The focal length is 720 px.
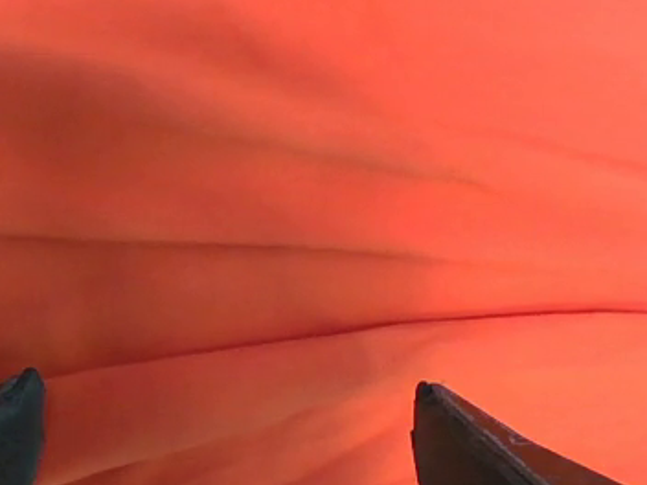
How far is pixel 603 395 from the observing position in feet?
0.795

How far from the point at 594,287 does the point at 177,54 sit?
15.1cm

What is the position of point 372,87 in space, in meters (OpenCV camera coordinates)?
(0.011, -0.036, 0.176)

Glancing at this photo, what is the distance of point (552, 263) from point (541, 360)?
3.0cm

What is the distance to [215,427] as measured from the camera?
167 mm

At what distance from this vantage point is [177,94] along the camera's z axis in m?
0.152

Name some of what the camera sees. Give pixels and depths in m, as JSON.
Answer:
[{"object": "orange cloth", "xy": [258, 234], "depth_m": 0.169}]

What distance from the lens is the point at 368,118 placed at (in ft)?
0.581

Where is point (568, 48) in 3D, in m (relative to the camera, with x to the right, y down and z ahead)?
(0.065, -0.051, 0.203)

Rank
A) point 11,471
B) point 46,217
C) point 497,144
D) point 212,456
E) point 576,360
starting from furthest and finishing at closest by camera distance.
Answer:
point 576,360
point 497,144
point 212,456
point 46,217
point 11,471

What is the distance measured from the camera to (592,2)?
0.204 meters

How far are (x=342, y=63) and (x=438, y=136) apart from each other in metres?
0.034

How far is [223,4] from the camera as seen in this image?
0.153 meters

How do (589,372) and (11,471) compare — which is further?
(589,372)

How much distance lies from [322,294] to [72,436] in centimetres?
7.0

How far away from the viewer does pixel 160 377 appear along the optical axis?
0.161 m

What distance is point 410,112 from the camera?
0.183 meters

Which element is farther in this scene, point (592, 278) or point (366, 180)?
point (592, 278)
